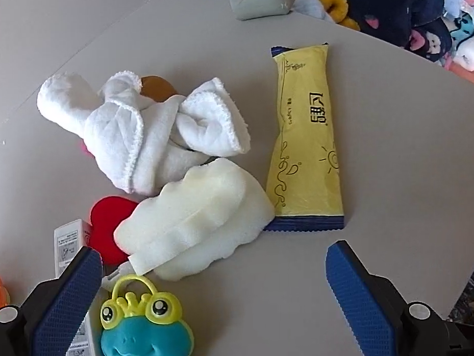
- Which side of the frame, right or left, would you cut away to lose the yellow wrapper while keeping the frog toy?
- right
- Suppose the frog toy moved straight down the image without any sideways drift. Would it end up in the right half of the frame?
- no
- To crop this photo so the white sponge stays in but the yellow wrapper is cut off, which side should I trim from, left or right?
- right
- Which way should the knotted white towel @ (148, 127) slide to reach the nearer side edge of the photo, left or right?
- left
- Cutting away the image from the bottom up, is the frog toy gone before the white sponge?
- yes
